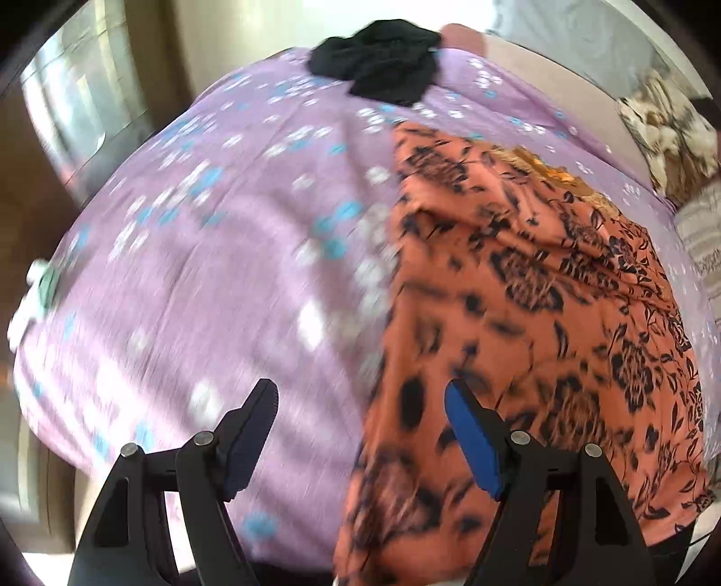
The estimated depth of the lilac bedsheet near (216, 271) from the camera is 0.198 m.
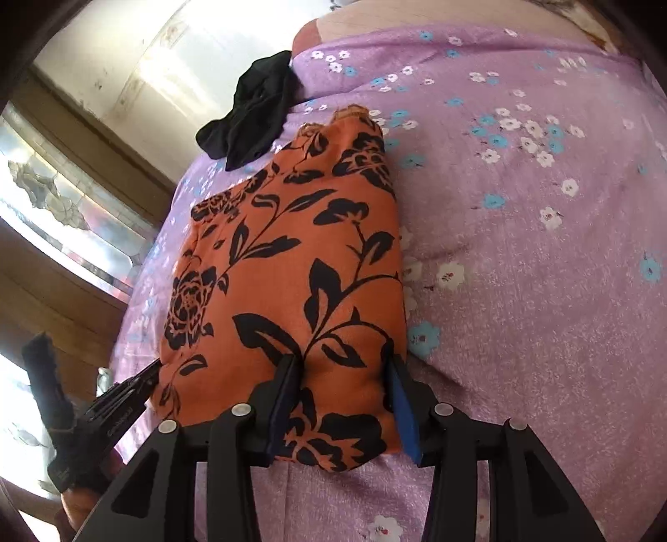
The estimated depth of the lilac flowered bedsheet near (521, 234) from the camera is 0.127 m.
